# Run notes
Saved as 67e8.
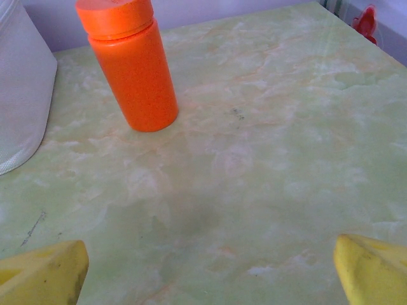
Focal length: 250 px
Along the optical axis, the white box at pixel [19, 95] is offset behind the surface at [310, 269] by 7.9 centimeters.
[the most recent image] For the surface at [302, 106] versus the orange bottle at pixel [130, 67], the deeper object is the surface at [302, 106].
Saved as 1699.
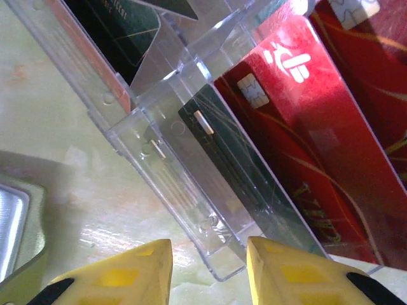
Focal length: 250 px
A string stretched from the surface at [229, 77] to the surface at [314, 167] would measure 4.0 centimeters.
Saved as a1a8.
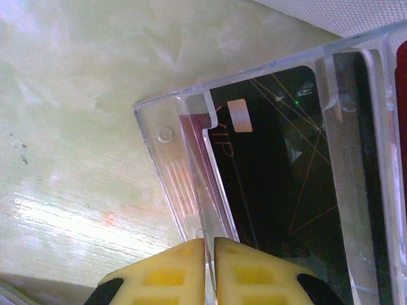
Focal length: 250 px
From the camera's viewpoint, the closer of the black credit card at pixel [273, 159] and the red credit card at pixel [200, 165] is the black credit card.
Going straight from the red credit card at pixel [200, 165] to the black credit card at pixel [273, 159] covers 5.7 centimeters.
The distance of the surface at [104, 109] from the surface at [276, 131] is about 8.6 centimeters.
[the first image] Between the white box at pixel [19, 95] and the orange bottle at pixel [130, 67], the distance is 12.2 centimeters.
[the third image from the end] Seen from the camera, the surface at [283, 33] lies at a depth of 33.3 centimeters.
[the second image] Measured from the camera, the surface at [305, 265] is 7.1 centimeters away.
